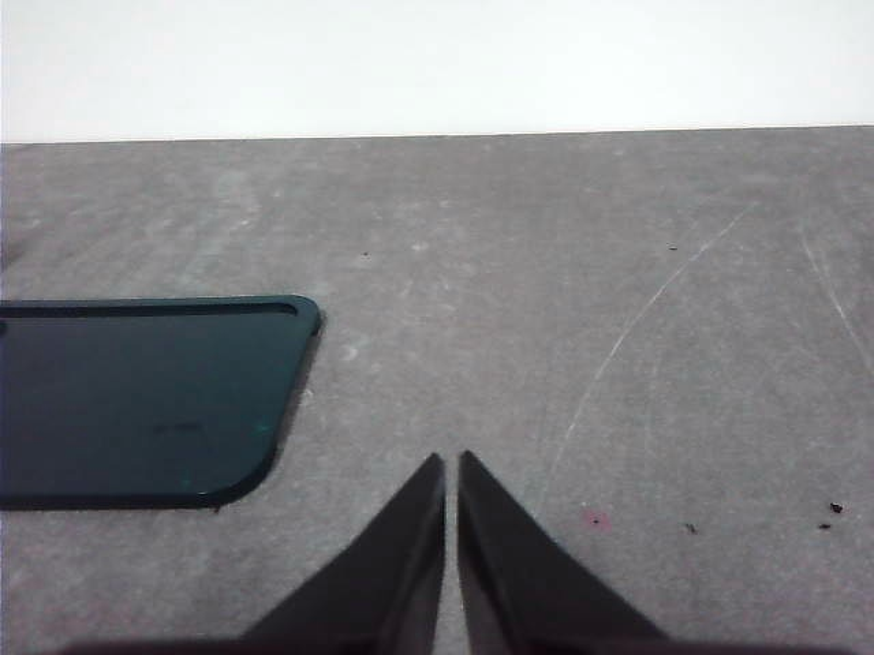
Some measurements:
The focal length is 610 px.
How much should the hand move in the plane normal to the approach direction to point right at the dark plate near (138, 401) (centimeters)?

Left 15.8 cm, then down 7.8 cm

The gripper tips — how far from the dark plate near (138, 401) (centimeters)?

Approx. 25.0 cm

